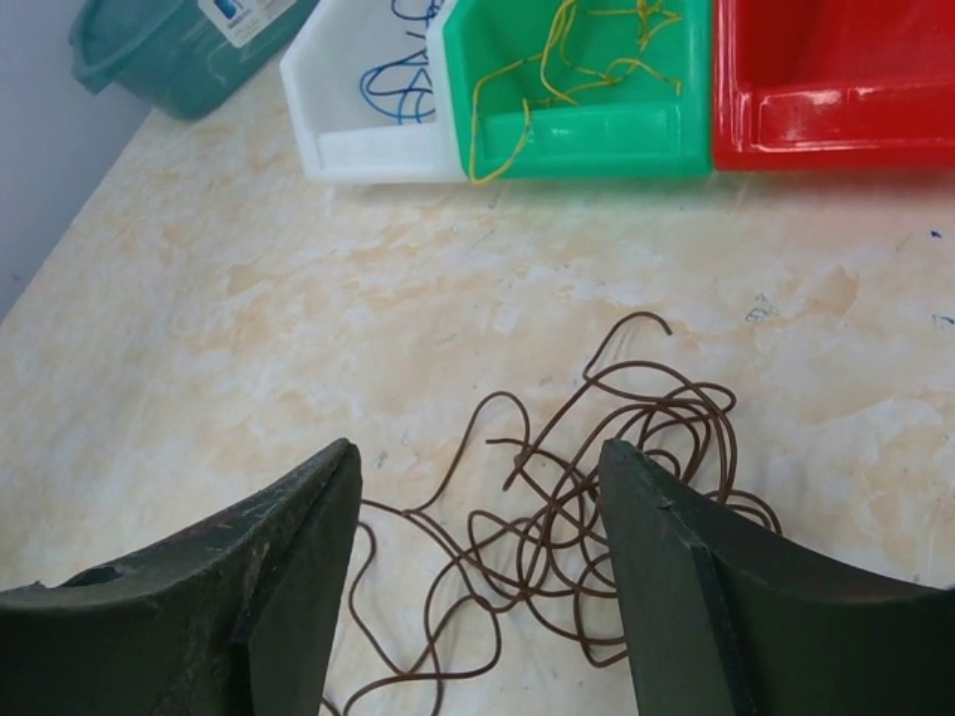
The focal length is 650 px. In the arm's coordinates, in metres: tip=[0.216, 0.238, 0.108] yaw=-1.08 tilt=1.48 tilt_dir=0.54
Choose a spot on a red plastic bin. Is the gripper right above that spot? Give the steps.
Red plastic bin: pixel (861, 82)
Going straight down, the gripper lands at: (623, 564)
Gap right in the image ≈ 0.115 m
Gap up in the image ≈ 0.126 m
Image right, in the arm's axes = (cos(yaw), sin(yaw)) = (cos(-1.08), sin(-1.08)) = (0.471, -0.882)
Image up, in the arm's axes = (-sin(yaw), cos(yaw)) = (0.882, 0.471)
Move = gap right * image right + gap up * image up = 0.115 * (0.471, -0.882) + 0.126 * (0.882, 0.471) = (0.165, -0.042) m
Goal = tip + move = (0.216, 0.238) + (0.165, -0.042) = (0.381, 0.196) m
Length of the move = sqrt(0.165^2 + (-0.042)^2) = 0.170 m
Lined up (within 0.02 m)? 0.170 >= 0.02, so no
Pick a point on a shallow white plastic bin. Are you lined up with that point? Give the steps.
Shallow white plastic bin: pixel (361, 70)
Going straight down, the gripper lands at: (623, 564)
Gap right in the image ≈ -0.111 m
Gap up in the image ≈ 0.296 m
Image right, in the arm's axes = (cos(yaw), sin(yaw)) = (cos(-1.08), sin(-1.08)) = (0.471, -0.882)
Image up, in the arm's axes = (-sin(yaw), cos(yaw)) = (0.882, 0.471)
Move = gap right * image right + gap up * image up = -0.111 * (0.471, -0.882) + 0.296 * (0.882, 0.471) = (0.209, 0.237) m
Goal = tip + move = (0.216, 0.238) + (0.209, 0.237) = (0.425, 0.475) m
Length of the move = sqrt(0.209^2 + 0.237^2) = 0.316 m
Lined up (within 0.02 m)? 0.316 >= 0.02, so no
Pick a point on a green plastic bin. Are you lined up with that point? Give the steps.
Green plastic bin: pixel (633, 133)
Going straight down, the gripper lands at: (623, 564)
Gap right in the image ≈ 0.038 m
Gap up in the image ≈ 0.152 m
Image right, in the arm's axes = (cos(yaw), sin(yaw)) = (cos(-1.08), sin(-1.08)) = (0.471, -0.882)
Image up, in the arm's axes = (-sin(yaw), cos(yaw)) = (0.882, 0.471)
Move = gap right * image right + gap up * image up = 0.038 * (0.471, -0.882) + 0.152 * (0.882, 0.471) = (0.152, 0.038) m
Goal = tip + move = (0.216, 0.238) + (0.152, 0.038) = (0.368, 0.276) m
Length of the move = sqrt(0.152^2 + 0.038^2) = 0.157 m
Lined up (within 0.02 m)? 0.157 >= 0.02, so no
